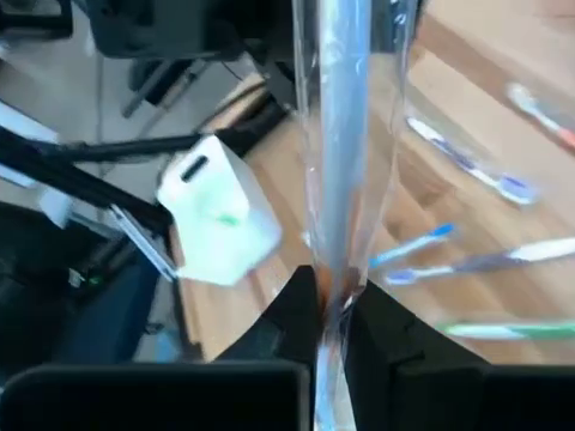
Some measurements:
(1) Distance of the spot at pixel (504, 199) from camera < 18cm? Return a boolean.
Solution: false
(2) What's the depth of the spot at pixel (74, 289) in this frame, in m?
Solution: 0.749m
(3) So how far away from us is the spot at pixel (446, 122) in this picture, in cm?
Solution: 44.0cm
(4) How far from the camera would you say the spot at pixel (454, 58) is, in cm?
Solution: 46.8cm
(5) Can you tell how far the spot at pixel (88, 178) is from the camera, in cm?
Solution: 59.2cm
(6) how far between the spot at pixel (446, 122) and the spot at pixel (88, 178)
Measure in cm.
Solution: 51.1cm
